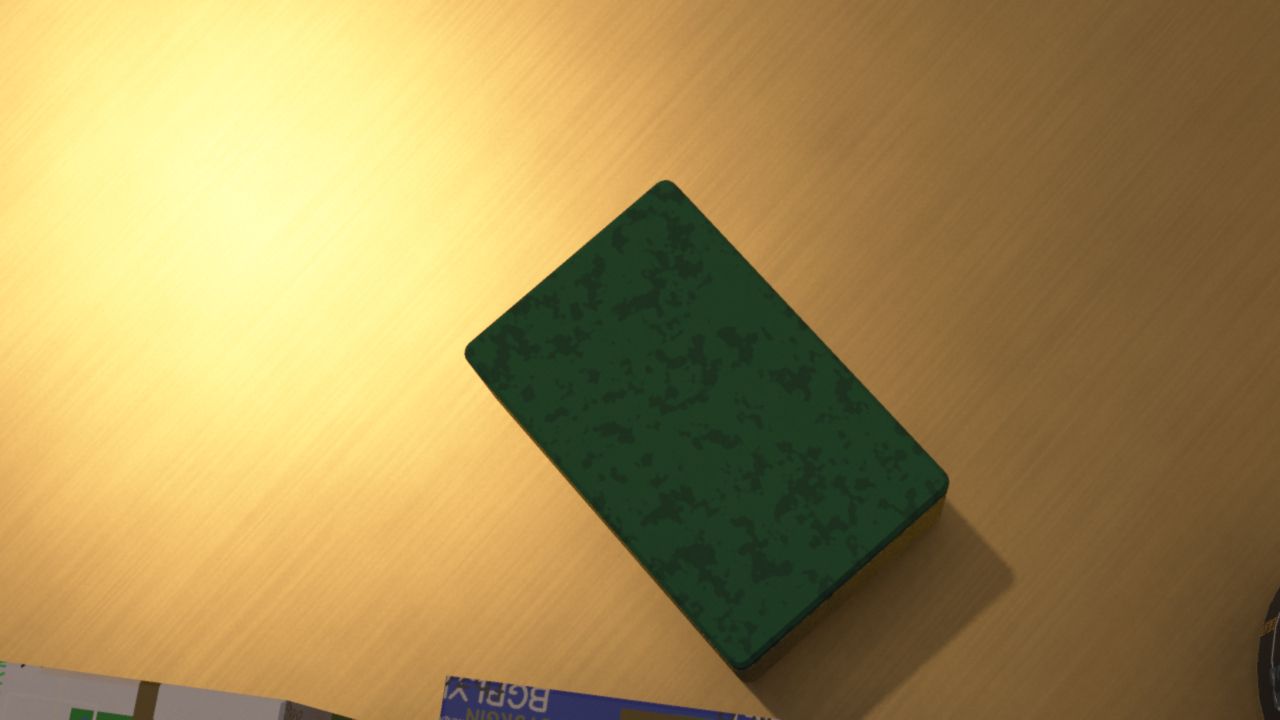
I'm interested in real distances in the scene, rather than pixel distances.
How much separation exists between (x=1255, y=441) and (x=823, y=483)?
10.1 centimetres

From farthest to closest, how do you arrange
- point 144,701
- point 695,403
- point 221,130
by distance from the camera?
point 221,130, point 695,403, point 144,701

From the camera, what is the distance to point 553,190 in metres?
0.446

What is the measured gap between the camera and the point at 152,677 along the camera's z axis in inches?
16.82

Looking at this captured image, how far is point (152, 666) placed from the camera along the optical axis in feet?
1.403

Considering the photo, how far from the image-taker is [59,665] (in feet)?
1.411

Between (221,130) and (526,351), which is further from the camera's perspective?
(221,130)

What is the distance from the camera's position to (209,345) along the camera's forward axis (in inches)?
17.53

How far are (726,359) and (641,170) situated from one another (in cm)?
7.0

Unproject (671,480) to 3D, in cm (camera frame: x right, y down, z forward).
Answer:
(0.6, 2.4, 38.9)

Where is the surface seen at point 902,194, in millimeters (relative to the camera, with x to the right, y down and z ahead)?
(60, -38, 437)

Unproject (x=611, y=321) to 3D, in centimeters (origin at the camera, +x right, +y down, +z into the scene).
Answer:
(-0.6, -0.8, 39.8)

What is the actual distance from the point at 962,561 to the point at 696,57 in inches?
5.21

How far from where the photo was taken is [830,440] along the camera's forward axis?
38.7 cm

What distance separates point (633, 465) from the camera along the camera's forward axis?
39.0cm

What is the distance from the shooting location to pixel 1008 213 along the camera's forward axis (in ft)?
1.421

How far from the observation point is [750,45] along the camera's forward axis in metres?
0.450

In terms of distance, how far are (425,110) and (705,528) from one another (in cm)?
13.2

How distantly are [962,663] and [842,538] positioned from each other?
4.9 centimetres

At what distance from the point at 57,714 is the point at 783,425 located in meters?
0.151

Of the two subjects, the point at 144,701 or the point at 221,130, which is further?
the point at 221,130

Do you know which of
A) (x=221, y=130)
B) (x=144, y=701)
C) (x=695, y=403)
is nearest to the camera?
(x=144, y=701)

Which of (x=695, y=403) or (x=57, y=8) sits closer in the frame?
(x=695, y=403)
